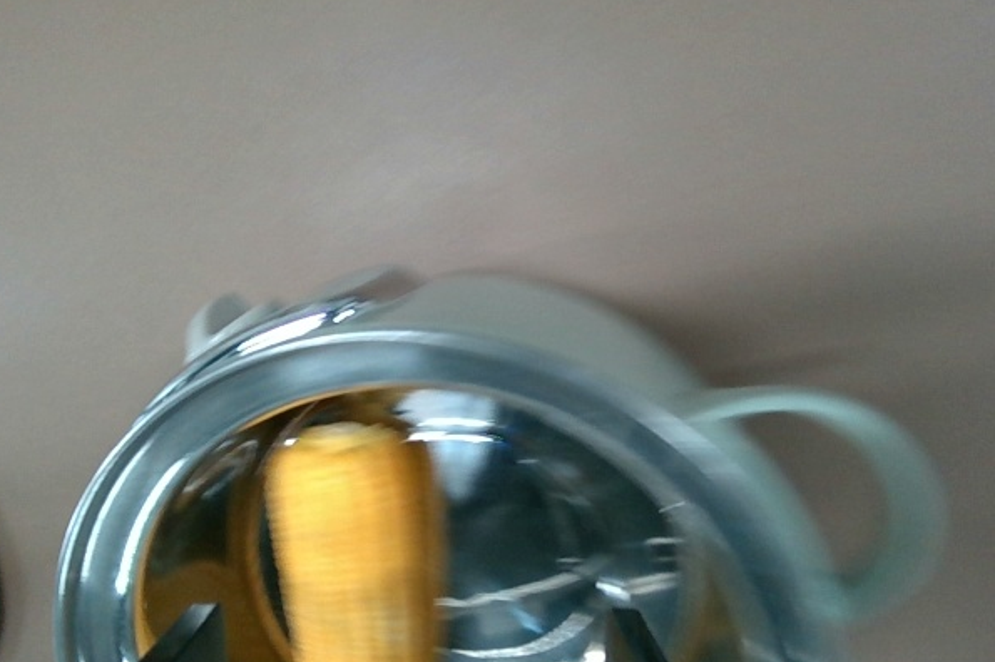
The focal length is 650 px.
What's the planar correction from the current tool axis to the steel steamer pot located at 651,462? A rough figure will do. It's 6 cm right and 4 cm up.
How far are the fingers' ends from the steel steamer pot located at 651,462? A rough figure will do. It measures 7 cm.
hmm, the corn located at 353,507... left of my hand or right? For the corn located at 353,507, it's left.
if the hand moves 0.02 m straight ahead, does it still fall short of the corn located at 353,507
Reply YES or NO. YES
